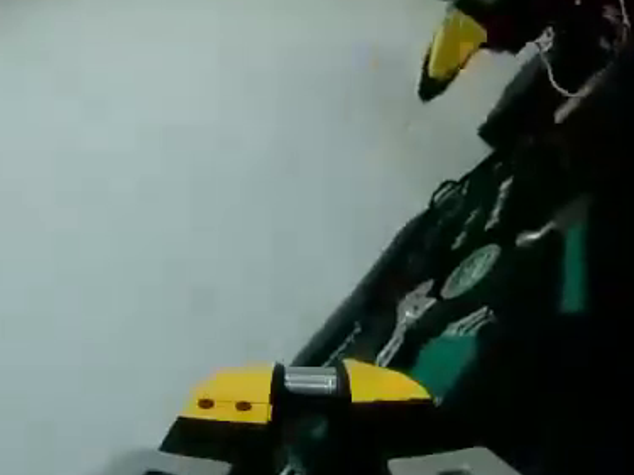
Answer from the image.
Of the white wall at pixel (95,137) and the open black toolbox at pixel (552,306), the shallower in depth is the open black toolbox.
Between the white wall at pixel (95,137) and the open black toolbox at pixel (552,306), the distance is 29.3 inches.
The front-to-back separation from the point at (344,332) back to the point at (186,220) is 9.1 inches.
